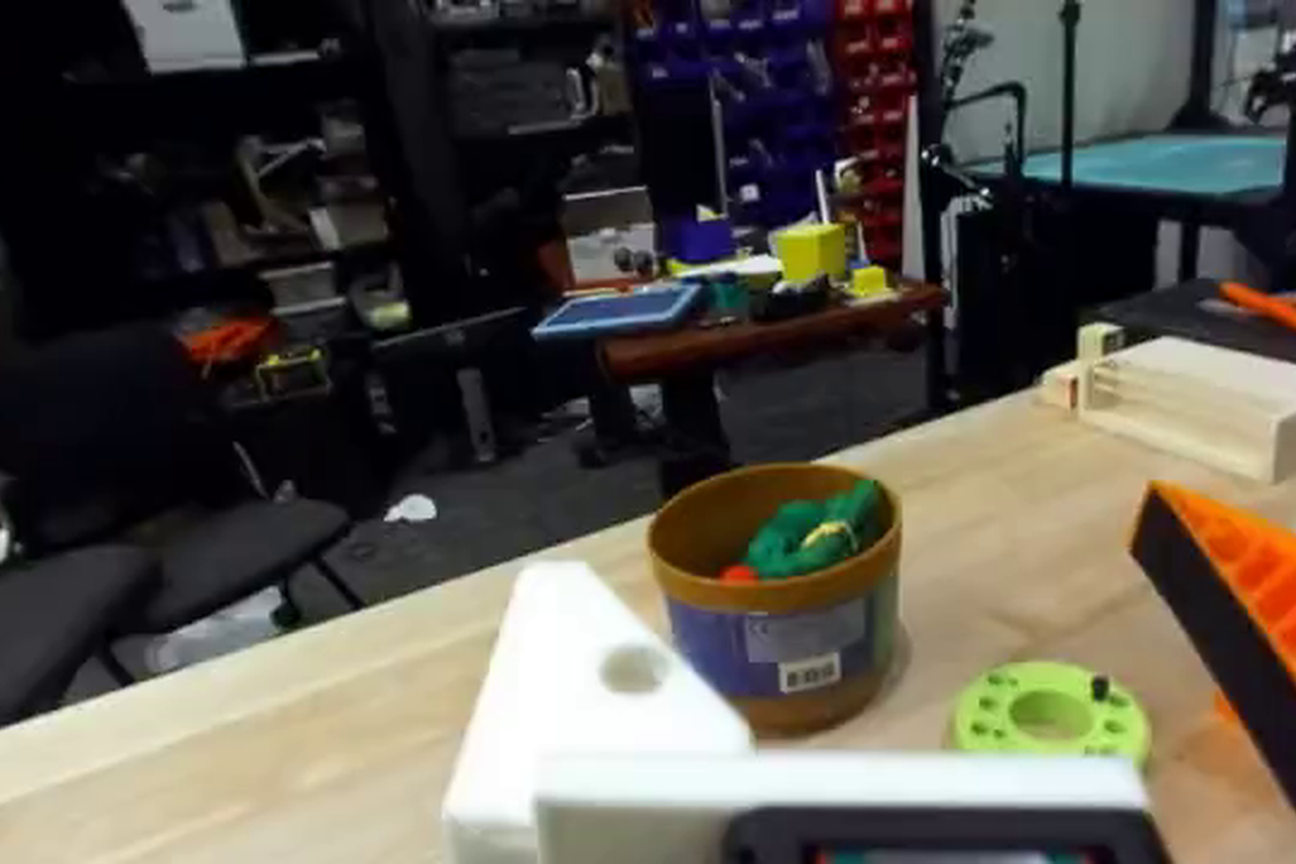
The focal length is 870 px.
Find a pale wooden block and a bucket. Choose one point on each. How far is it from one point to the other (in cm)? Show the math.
Pale wooden block: pixel (1215, 394), depth ≈ 68.5 cm
Bucket: pixel (783, 649), depth ≈ 42.6 cm
Gap across the image ≈ 37.7 cm
Depth gap = 68.5 - 42.6 = 25.9 cm
Total distance = √(gap across the image² + depth gap²) = √(37.7² + 25.9²) = 45.7 cm
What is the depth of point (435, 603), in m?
0.63
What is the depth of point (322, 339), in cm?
332.1
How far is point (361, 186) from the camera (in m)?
3.54
